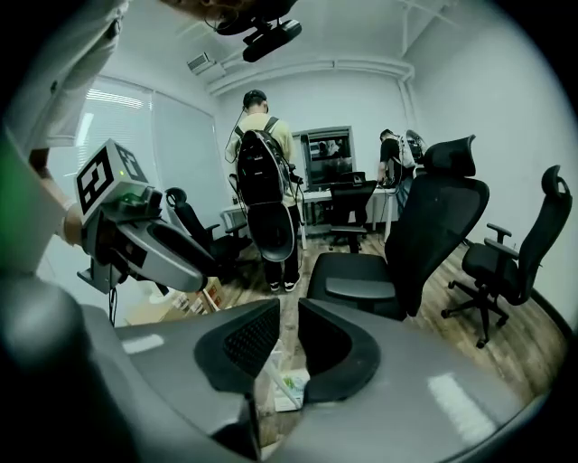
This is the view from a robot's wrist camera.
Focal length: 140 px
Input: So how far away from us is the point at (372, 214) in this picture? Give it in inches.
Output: It's about 84.4 in away.
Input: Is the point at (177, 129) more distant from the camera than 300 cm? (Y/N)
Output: N
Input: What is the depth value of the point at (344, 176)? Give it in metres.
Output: Somewhere near 1.304 m.
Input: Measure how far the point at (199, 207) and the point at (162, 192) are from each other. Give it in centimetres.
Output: About 53.8 cm.
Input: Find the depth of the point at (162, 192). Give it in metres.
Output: It's 1.062 m away.
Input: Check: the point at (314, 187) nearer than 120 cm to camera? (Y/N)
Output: N
